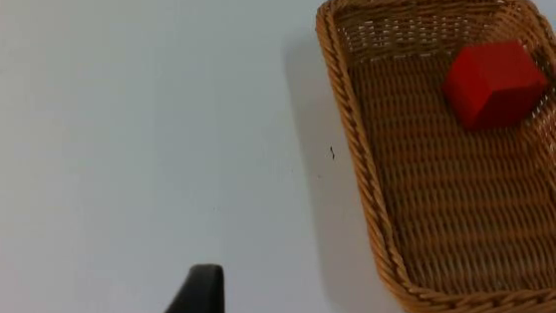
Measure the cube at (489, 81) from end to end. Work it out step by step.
Actual size ≈ 7.6 cm
Opposite edges: (466, 47), (518, 122)
Apparent size = √((518 - 466)² + (122 - 47)²) = 91 px
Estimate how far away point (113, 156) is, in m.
0.50
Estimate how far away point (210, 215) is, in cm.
46.3
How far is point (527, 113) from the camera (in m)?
0.49
